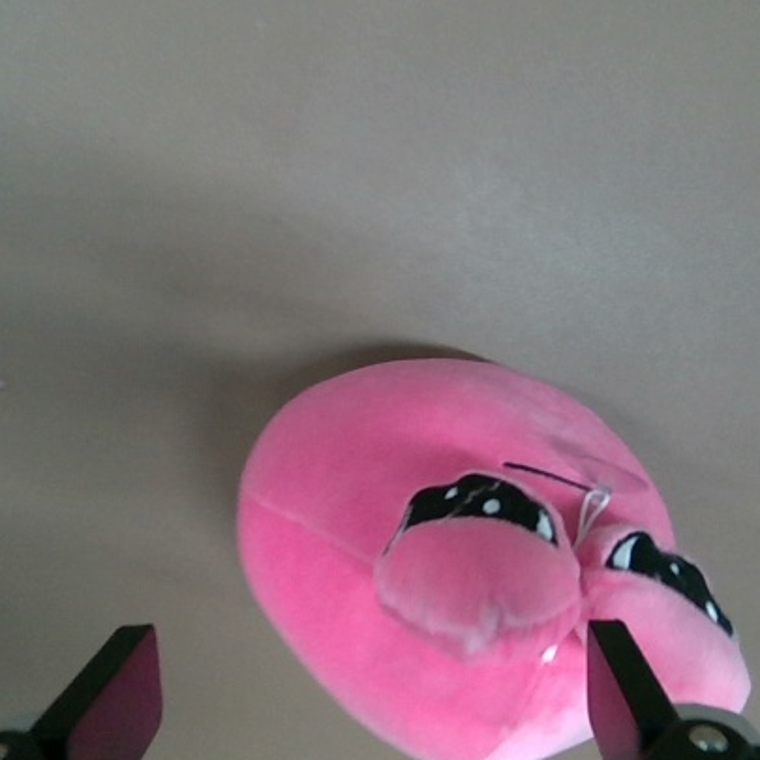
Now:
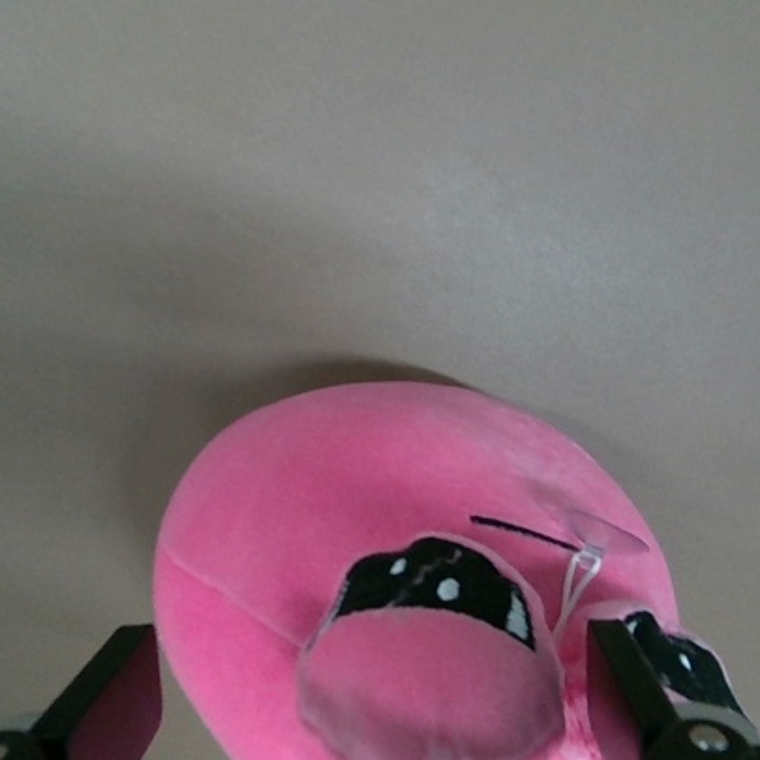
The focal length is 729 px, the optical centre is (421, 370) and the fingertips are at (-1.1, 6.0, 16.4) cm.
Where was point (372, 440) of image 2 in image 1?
[421, 403]
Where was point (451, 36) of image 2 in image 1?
[478, 60]
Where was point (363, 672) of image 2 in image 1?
[431, 561]
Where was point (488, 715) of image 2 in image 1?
[525, 588]
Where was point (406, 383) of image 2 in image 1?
[444, 360]
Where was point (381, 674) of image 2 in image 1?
[445, 561]
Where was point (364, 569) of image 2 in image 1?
[424, 497]
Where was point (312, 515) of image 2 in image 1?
[376, 462]
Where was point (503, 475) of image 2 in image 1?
[529, 432]
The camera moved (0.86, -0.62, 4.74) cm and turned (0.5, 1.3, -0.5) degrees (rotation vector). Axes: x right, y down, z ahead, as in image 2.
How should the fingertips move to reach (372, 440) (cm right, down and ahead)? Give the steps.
Match in image 1: (421, 403)
Lens distortion: small
With the camera's turn undone = (421, 403) rotated by (-0.5, -1.3, 0.5) degrees = (404, 409)
Disparity in x = 404 - 372 = 32 px
Pixels from centre = 404 - 421 = -17 px
Depth = (focal length * move right - pixels from centre * move ahead) / disparity = (729 * 0.86 - (-17) * 4.74) / 32 = (626.94 - (-80.58)) / 32 = 707.52 / 32 = 22.1 cm
Right of the camera = (x - centre x) * depth / focal length = (372 - 421) * 22.1 / 729 = -1.5 cm
Down from the camera = (y - centre y) * depth / focal length = (440 - 370) * 22.1 / 729 = 2.1 cm
Offset = (right, down, depth) - fingertips = (-1.5, 2.1, 22.1) - (-1.1, 6.0, 16.4) = (-0.4, -3.9, 5.7) cm
Between the fingers? no
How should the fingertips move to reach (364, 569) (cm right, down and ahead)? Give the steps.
Match in image 1: (424, 497)
Lens distortion: small
With the camera's turn undone = (424, 497) rotated by (-0.5, -1.3, 0.5) degrees = (406, 504)
Disparity in y = 504 - 569 = -65 px
Pixels from centre = 504 - 370 = 134 px
Depth = (focal length * move down - pixels from centre * move ahead) / disparity = (729 * (-0.62) - 134 * 4.74) / (-65) = (-451.98 - 635.16) / (-65) = -1087.14 / (-65) = 16.7 cm
Right of the camera = (x - centre x) * depth / focal length = (364 - 421) * 16.7 / 729 = -1.3 cm
Down from the camera = (y - centre y) * depth / focal length = (569 - 370) * 16.7 / 729 = 4.6 cm
Offset = (right, down, depth) - fingertips = (-1.3, 4.6, 16.7) - (-1.1, 6.0, 16.4) = (-0.2, -1.4, 0.3) cm
Between the fingers? maybe
